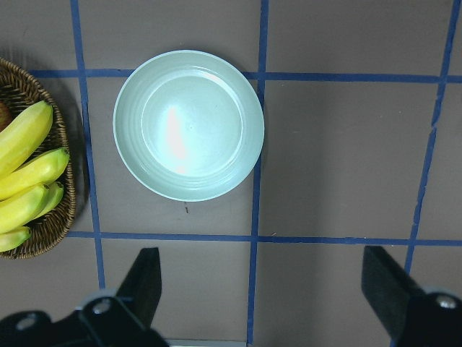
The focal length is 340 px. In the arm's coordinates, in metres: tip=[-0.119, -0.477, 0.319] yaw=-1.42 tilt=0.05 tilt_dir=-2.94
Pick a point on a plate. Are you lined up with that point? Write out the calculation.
Plate: at (188, 124)
Where the gripper would land: (249, 142)
Error right in the image ≈ -0.082 m
Error up in the image ≈ 0.025 m
Image right, in the arm's axes = (cos(yaw), sin(yaw)) = (cos(-1.42), sin(-1.42)) = (0.150, -0.989)
Image up, in the arm's axes = (-sin(yaw), cos(yaw)) = (0.989, 0.150)
Move = error right × image right + error up × image up = -0.082 × (0.150, -0.989) + 0.025 × (0.989, 0.150) = (0.012, 0.085) m
New position = tip + move = (-0.119, -0.477) + (0.012, 0.085) = (-0.107, -0.392) m
Distance to move = √(0.012² + 0.085²) = 0.086 m
Lined up (within 0.02 m)? 0.086 ≥ 0.02, so no
